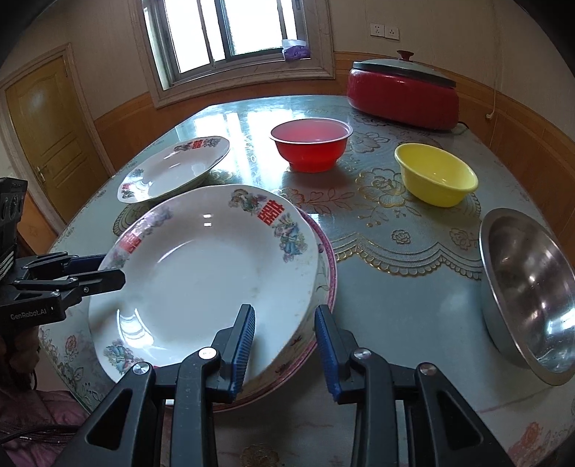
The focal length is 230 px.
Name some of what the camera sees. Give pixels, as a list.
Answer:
- pink-rimmed plate (328, 273)

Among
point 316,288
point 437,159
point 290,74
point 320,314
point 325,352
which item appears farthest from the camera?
point 290,74

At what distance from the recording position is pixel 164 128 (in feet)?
5.190

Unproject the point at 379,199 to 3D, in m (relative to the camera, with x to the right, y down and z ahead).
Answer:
(0.110, -0.042, 0.254)

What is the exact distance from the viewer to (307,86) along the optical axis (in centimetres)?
118.4

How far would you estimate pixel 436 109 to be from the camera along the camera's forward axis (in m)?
0.387

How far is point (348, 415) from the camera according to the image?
105 millimetres

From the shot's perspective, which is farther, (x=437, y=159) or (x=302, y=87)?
(x=302, y=87)

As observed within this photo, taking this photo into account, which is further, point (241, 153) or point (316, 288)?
point (241, 153)

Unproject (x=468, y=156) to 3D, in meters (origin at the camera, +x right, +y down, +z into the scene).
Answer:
(0.382, -0.173, 0.344)

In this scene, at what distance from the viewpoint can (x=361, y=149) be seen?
355 mm

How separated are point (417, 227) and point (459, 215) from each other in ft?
0.255

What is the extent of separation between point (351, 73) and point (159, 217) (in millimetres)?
577

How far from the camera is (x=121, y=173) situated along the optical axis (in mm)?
450

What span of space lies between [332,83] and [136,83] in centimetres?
159.9

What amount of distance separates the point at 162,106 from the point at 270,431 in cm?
201.2

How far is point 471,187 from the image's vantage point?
0.188 metres

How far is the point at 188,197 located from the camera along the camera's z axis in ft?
0.720
